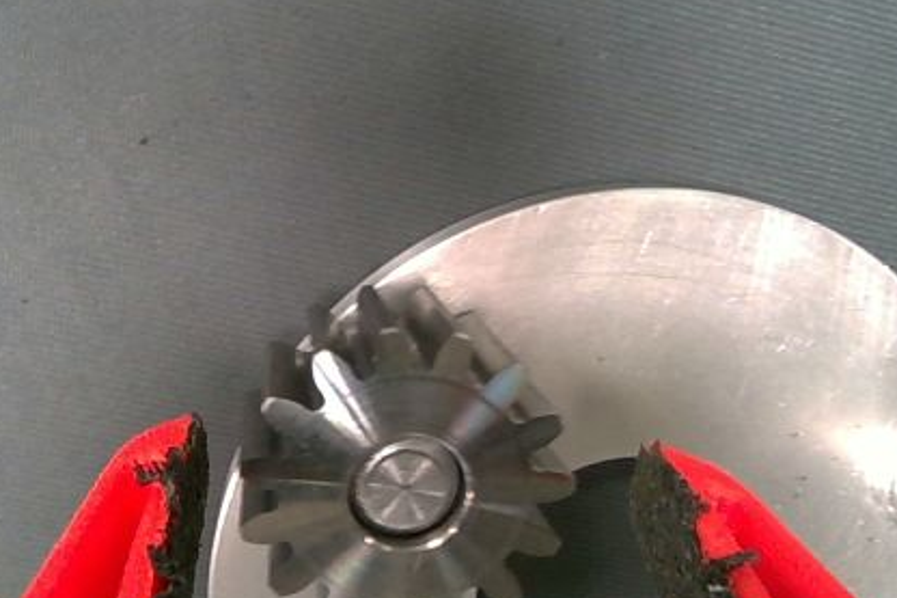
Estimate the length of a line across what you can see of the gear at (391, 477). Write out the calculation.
True size ~ 3.8 cm
Endpoints: (270, 566), (524, 380)
Apparent size = sqrt((524 - 270)**2 + (566 - 380)**2) = 315 px
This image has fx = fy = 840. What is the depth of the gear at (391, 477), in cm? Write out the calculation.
Depth = focal length * true size / apparent size = 840 * 3.8 / 315 = 10.1 cm
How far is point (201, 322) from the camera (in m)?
0.131
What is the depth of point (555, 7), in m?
0.128
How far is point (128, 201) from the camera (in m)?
0.127
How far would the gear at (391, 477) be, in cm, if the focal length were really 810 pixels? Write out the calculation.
Depth = focal length * true size / apparent size = 810 * 3.8 / 315 = 9.8 cm
